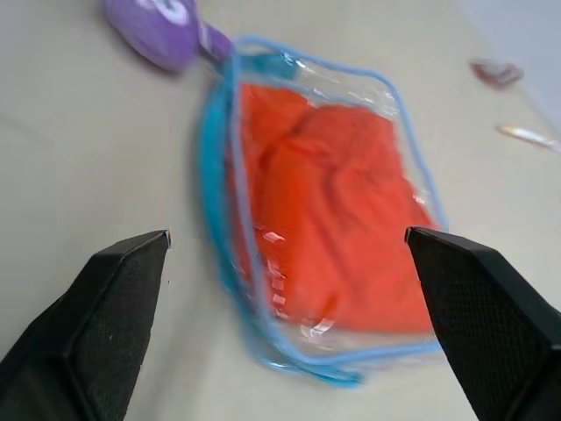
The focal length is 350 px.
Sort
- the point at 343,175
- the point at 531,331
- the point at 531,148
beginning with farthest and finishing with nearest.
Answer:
the point at 531,148 > the point at 343,175 > the point at 531,331

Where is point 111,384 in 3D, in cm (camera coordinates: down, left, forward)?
(3.3, 3.1, 6.5)

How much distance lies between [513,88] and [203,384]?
734 millimetres

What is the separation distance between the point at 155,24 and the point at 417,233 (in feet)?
0.814

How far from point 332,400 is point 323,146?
17.9cm

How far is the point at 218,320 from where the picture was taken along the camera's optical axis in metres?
0.204

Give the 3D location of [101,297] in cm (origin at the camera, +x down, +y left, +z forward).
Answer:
(1.6, 3.2, 6.3)

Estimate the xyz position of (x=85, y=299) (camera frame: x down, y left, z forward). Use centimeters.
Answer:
(1.6, 3.5, 6.2)

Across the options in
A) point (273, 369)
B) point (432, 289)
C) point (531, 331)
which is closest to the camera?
point (531, 331)

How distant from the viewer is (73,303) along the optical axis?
0.061m

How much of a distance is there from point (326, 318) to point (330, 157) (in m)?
0.126

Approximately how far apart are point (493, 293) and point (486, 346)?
1.1 centimetres

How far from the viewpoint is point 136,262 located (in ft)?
0.258

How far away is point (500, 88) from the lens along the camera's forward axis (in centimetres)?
61.0

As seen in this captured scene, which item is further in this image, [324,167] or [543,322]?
[324,167]

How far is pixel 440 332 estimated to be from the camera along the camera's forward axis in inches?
3.31

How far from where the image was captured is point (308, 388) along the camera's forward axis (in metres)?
0.200

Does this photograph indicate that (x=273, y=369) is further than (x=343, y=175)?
No

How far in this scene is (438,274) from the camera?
3.37 inches

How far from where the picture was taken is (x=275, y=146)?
0.851 feet

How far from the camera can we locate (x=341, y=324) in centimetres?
21.7

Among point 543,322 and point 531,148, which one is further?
point 531,148

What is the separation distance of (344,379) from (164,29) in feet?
0.890
